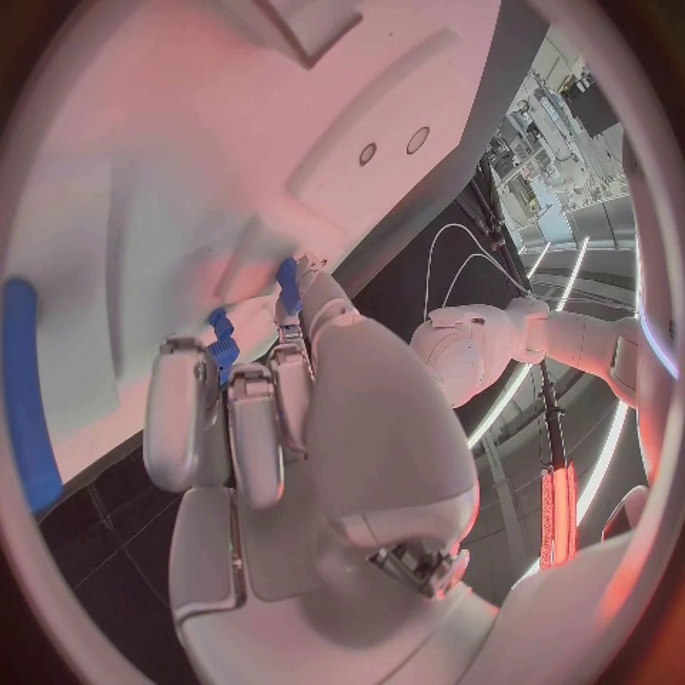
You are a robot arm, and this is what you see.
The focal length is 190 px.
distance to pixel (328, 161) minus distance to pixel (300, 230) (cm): -4.1
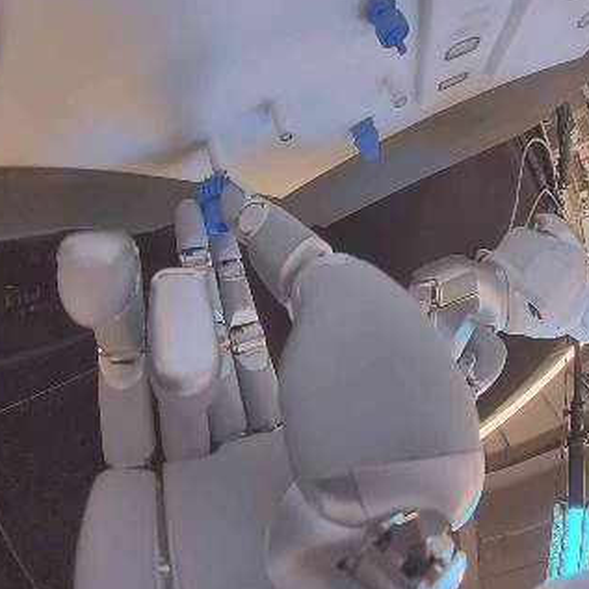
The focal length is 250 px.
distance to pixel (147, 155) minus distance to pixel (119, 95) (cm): 4.5
